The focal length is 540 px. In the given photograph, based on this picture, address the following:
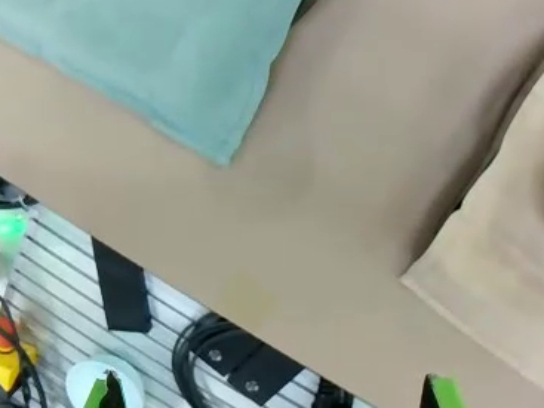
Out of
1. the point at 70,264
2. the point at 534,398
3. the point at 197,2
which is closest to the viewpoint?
the point at 197,2

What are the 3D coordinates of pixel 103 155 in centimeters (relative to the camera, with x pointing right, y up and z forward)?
(-14.9, 4.5, 46.0)

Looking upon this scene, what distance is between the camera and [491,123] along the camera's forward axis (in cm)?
39.3

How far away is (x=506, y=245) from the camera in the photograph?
40.0 centimetres

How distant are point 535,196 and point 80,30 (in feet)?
1.273

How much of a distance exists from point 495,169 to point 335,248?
0.147 m

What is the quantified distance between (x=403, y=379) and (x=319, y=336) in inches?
3.59

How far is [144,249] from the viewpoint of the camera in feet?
1.574

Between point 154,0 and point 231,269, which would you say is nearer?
point 154,0

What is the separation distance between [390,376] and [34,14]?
0.453 m

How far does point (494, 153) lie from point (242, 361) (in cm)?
41.2

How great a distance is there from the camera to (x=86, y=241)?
651 mm

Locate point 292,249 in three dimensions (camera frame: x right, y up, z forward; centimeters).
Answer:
(1.8, -3.9, 45.4)

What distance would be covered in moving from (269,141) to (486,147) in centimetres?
17.3

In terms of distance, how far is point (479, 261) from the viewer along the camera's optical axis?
40.2 centimetres

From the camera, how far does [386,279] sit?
17.57 inches

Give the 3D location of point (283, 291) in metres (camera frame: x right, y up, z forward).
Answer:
(0.010, -0.076, 0.466)

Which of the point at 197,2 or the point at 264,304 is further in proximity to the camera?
the point at 264,304

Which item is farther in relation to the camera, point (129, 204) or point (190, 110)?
point (129, 204)

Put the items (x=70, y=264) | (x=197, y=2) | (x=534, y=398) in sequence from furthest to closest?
(x=70, y=264) > (x=534, y=398) > (x=197, y=2)

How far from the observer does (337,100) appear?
1.345ft

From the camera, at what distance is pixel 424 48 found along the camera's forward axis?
1.265 ft

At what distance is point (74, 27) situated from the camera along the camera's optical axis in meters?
0.410
